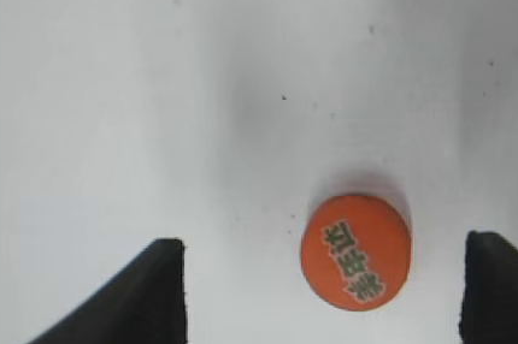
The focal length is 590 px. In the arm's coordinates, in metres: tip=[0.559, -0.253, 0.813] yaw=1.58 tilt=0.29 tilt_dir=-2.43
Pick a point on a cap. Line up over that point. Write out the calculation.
Cap: at (355, 250)
Spot straight below the gripper: (337, 252)
Offset right in the image: about 0.004 m
Offset up in the image: about 0.001 m
Image right, in the arm's axes = (cos(yaw), sin(yaw)) = (cos(1.58), sin(1.58)) = (-0.009, 1.000)
Image up, in the arm's axes = (-sin(yaw), cos(yaw)) = (-1.000, -0.009)
Move = offset right * image right + offset up * image up = 0.004 * (-0.009, 1.000) + 0.001 * (-1.000, -0.009) = (-0.001, 0.004) m
Goal = tip + move = (0.559, -0.253) + (-0.001, 0.004) = (0.558, -0.249) m
Distance to move = sqrt((-0.001)^2 + 0.004^2) = 0.004 m
Lined up before the move (within 0.02 m)? 0.004 < 0.02, so yes
